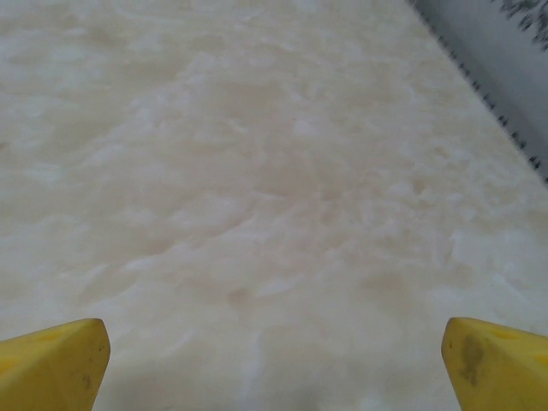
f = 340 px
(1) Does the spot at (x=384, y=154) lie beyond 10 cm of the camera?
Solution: yes
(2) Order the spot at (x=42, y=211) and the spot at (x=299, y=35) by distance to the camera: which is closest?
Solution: spot at (x=42, y=211)
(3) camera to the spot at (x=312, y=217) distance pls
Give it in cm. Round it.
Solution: 21
